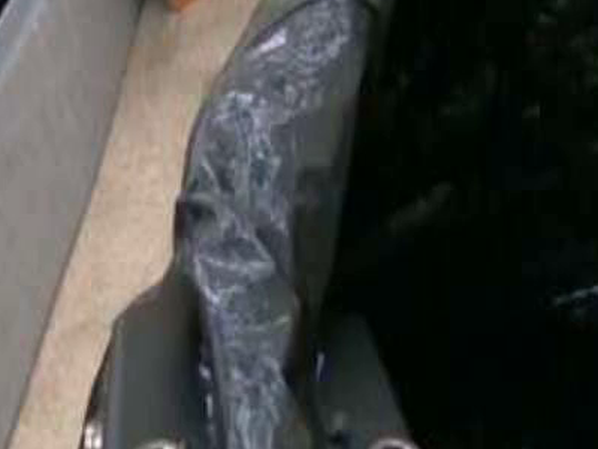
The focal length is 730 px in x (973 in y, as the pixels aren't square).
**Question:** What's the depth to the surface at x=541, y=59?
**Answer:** 179 millimetres.

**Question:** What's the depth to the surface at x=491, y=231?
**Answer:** 193 millimetres.

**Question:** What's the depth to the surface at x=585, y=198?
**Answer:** 193 millimetres.

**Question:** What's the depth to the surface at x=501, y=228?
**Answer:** 193 millimetres.

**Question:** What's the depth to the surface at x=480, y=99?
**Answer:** 180 millimetres.

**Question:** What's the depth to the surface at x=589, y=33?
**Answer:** 179 millimetres.

